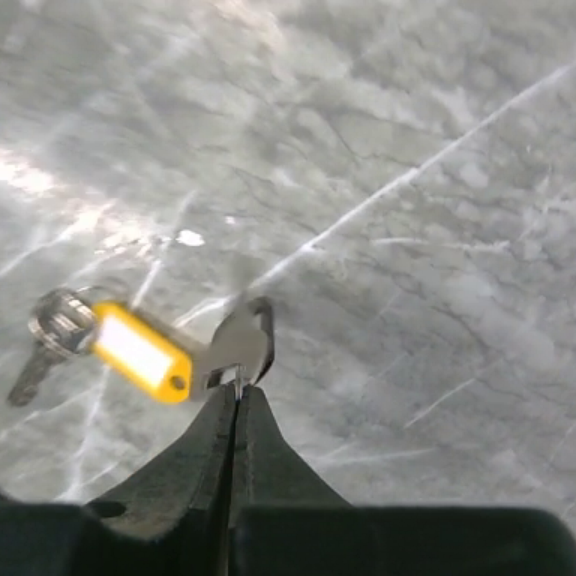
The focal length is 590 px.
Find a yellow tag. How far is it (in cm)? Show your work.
Position in the image: (129, 344)
Opposite edges: (98, 321), (189, 389)
Span in the image = sqrt((189 - 98)^2 + (389 - 321)^2) = 114 px
Actual span: about 4.1 cm
Depth = focal length * actual span / span in the image = 590 * 4.1 / 114 = 21.2 cm
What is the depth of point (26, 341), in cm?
22.4
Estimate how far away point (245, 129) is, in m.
0.198
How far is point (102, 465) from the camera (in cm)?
23.7
